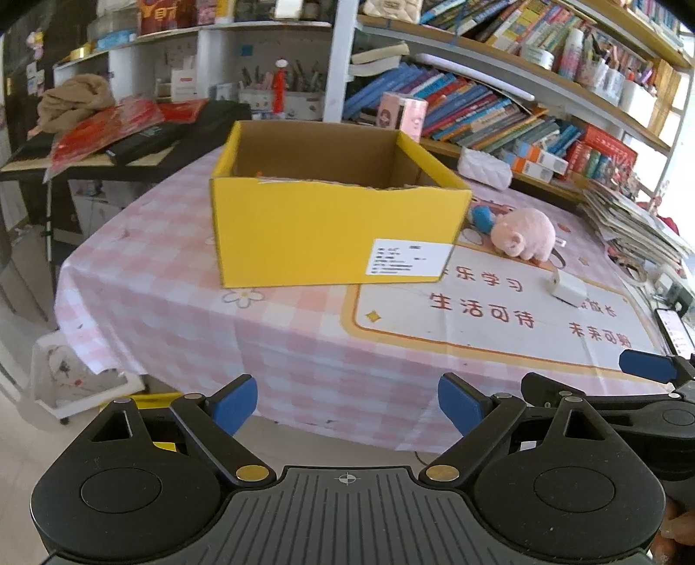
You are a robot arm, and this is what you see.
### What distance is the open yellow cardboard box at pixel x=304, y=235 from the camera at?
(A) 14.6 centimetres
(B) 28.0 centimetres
(B) 28.0 centimetres

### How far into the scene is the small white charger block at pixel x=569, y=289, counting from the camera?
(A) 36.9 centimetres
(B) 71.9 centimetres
(A) 36.9 centimetres

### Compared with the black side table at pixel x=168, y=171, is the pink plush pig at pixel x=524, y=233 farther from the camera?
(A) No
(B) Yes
(A) No

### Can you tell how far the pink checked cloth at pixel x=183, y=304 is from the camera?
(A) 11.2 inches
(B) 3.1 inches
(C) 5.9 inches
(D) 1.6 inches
(A) 11.2 inches

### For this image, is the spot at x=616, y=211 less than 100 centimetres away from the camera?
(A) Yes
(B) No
(A) Yes

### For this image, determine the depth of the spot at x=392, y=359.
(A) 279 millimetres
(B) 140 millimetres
(A) 279 millimetres

